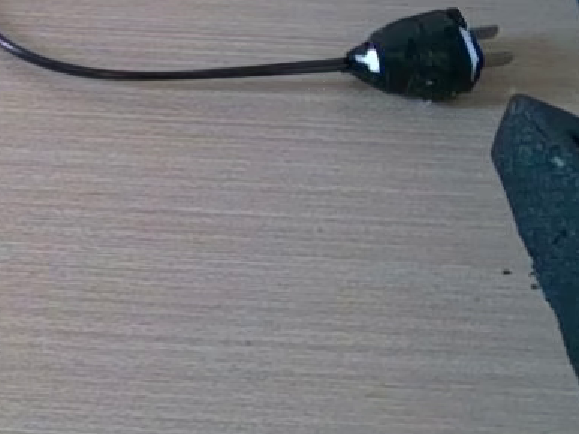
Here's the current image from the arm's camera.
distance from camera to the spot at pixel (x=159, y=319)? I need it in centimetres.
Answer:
The depth is 30.2 centimetres.
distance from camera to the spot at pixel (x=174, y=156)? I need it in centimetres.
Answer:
The depth is 33.6 centimetres.
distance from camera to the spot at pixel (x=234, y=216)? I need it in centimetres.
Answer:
The depth is 32.8 centimetres.
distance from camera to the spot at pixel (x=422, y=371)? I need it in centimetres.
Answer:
The depth is 31.2 centimetres.
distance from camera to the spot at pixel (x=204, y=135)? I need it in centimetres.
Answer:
The depth is 34.4 centimetres.
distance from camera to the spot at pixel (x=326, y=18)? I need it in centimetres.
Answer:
The depth is 38.5 centimetres.
